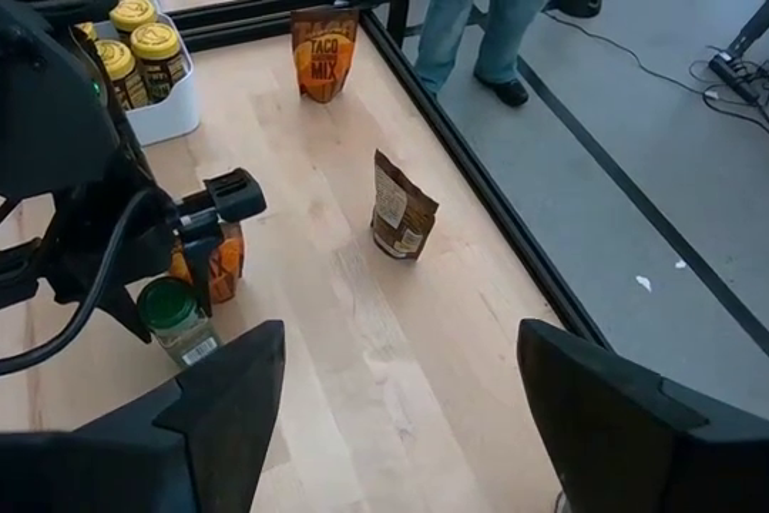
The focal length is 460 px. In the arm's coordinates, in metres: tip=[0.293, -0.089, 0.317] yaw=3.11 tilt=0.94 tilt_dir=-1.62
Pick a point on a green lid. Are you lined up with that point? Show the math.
Green lid: pixel (168, 305)
Spot straight below the gripper: (354, 494)
Error right in the picture ≈ -0.143 m
Error up in the picture ≈ 0.113 m
Picture right, in the arm's axes = (cos(yaw), sin(yaw)) = (cos(3.11), sin(3.11)) = (-1.000, 0.032)
Picture up, in the arm's axes = (-sin(yaw), cos(yaw)) = (-0.032, -1.000)
Move = error right × picture right + error up × picture up = -0.143 × (-1.000, 0.032) + 0.113 × (-0.032, -1.000) = (0.139, -0.118) m
Goal = tip + move = (0.293, -0.089) + (0.139, -0.118) = (0.432, -0.207) m
Distance to move = √(0.139² + (-0.118)²) = 0.182 m
Lined up (within 0.02 m)? 0.182 ≥ 0.02, so no
